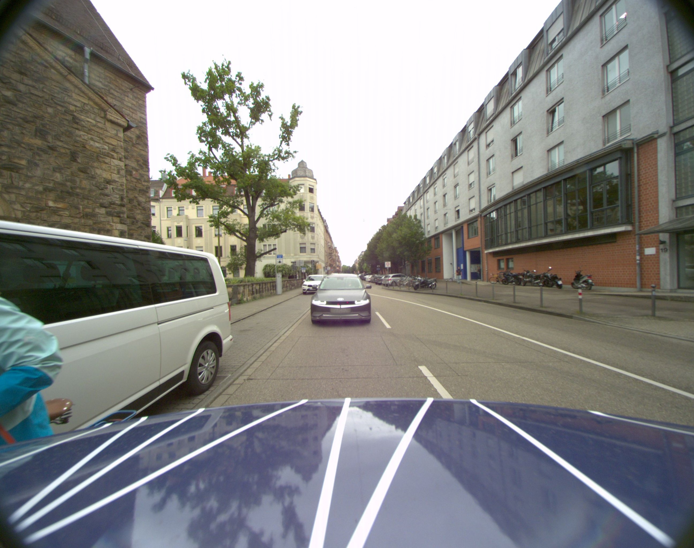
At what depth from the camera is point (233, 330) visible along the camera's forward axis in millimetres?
7837

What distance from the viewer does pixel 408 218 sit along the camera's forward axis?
122ft

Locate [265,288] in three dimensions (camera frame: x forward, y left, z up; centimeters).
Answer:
(1741, 590, -81)

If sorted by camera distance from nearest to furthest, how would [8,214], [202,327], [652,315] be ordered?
1. [202,327]
2. [8,214]
3. [652,315]

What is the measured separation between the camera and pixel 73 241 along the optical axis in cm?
715

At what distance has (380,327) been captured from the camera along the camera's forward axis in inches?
303

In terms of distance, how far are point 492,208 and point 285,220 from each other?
2073 cm

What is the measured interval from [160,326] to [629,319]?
38.5ft

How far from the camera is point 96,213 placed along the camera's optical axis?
7662mm

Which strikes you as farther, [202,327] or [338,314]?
[338,314]

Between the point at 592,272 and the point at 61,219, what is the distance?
77.1 feet

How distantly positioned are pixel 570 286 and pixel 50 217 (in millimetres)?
24223

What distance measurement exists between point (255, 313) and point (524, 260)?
2036 centimetres

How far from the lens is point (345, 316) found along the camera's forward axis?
721 centimetres

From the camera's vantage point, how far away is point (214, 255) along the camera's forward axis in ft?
141

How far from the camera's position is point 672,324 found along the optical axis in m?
6.74

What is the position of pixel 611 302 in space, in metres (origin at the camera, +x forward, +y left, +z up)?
(10.40, -11.23, -1.09)

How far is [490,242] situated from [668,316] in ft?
54.0

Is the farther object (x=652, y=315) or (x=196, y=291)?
(x=652, y=315)

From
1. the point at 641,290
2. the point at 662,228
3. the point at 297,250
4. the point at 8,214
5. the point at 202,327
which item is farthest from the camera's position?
the point at 297,250

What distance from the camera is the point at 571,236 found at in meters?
14.5

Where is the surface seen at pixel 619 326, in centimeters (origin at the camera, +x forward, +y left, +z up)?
(702, -781, -145)

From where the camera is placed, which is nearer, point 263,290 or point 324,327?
point 324,327
